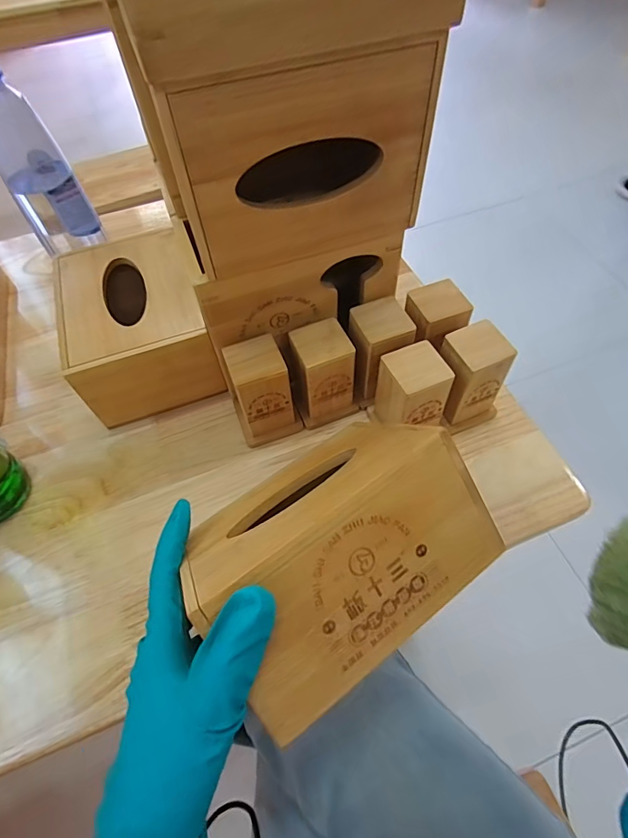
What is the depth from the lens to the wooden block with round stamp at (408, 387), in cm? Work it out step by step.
Edges: (420, 341), (420, 425)
Physical span parallel to the image plane ≈ 7.0 cm
Span in pixels = 425 - 341 = 84 px
Focal length ≈ 440 px
Distance from the camera = focal length × physical span / span in pixels = 440 × 7.0 / 84 = 36.7 cm
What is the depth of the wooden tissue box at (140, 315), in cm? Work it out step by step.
Edges: (109, 241), (153, 416)
Physical span parallel to the image plane ≈ 17.7 cm
Span in pixels = √((153 - 109)² + (416 - 241)²) = 180 px
Distance from the camera = focal length × physical span / span in pixels = 440 × 17.7 / 180 = 43.3 cm
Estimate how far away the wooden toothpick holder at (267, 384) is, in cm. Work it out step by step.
Edges: (248, 339), (275, 440)
Physical span parallel to the image plane ≈ 9.1 cm
Span in pixels = √((275 - 248)² + (440 - 339)²) = 105 px
Distance from the camera = focal length × physical span / span in pixels = 440 × 9.1 / 105 = 38.1 cm
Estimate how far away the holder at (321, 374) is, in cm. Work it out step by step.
Edges: (319, 322), (329, 423)
Physical span parallel to the image plane ≈ 9.0 cm
Span in pixels = √((329 - 319)² + (423 - 322)²) = 101 px
Distance from the camera = focal length × physical span / span in pixels = 440 × 9.0 / 101 = 39.2 cm
